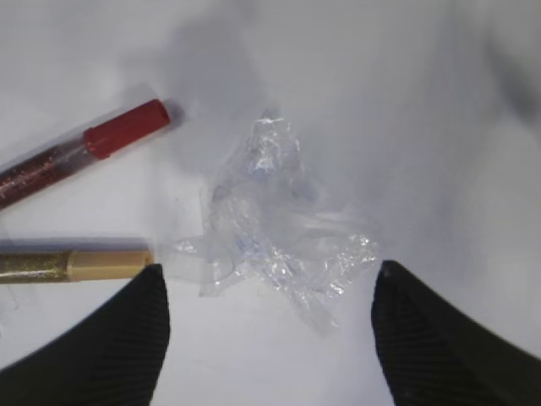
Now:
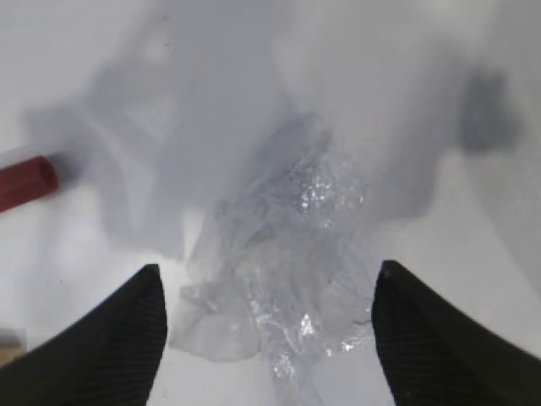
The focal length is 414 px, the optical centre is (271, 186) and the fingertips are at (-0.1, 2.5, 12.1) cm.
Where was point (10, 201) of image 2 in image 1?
[137, 133]
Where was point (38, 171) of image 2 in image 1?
[157, 108]
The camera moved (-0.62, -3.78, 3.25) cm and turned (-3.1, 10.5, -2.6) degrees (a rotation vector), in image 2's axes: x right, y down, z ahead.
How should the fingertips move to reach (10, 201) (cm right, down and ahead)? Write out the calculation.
In image 1: (137, 133)
Lens distortion: small
Corrected for the turn = (137, 133) rotated by (3.1, -10.5, 2.6) degrees = (48, 96)
Shift in y = 96 − 201 = -105 px
Pixels from centre = 96 − 186 = -90 px
Depth = (focal length × move down − pixels from centre × move ahead) / shift = (414 × (-3.78) − (-90) × 3.25) / (-105) = (-1564.92 − (-292.5)) / (-105) = -1272.42 / (-105) = 12.1 cm
Right of the camera = (x − centre x) × depth / focal length = (10 − 271) × 12.1 / 414 = -7.6 cm
Down from the camera = (y − centre y) × depth / focal length = (201 − 186) × 12.1 / 414 = 0.4 cm
From the fingertips = (right, down, depth) − fingertips = (-7.6, 0.4, 12.1) − (-0.1, 2.5, 12.1) = (-7.5, -2.1, 0.0) cm
Between the fingers? no
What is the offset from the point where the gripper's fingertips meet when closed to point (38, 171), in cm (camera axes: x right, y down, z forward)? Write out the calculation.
In image 1: (157, 108)
Lens distortion: small
Corrected for the turn = (157, 108) rotated by (3.1, -10.5, 2.6) degrees = (73, 71)
Shift in y = 71 − 171 = -100 px
Pixels from centre = 71 − 186 = -115 px
Depth = (focal length × move down − pixels from centre × move ahead) / shift = (414 × (-3.78) − (-115) × 3.25) / (-100) = (-1564.92 − (-373.75)) / (-100) = -1191.17 / (-100) = 11.9 cm
Right of the camera = (x − centre x) × depth / focal length = (38 − 271) × 11.9 / 414 = -6.7 cm
Down from the camera = (y − centre y) × depth / focal length = (171 − 186) × 11.9 / 414 = -0.4 cm
From the fingertips = (right, down, depth) − fingertips = (-6.7, -0.4, 11.9) − (-0.1, 2.5, 12.1) = (-6.6, -2.9, -0.2) cm
Between the fingers? no
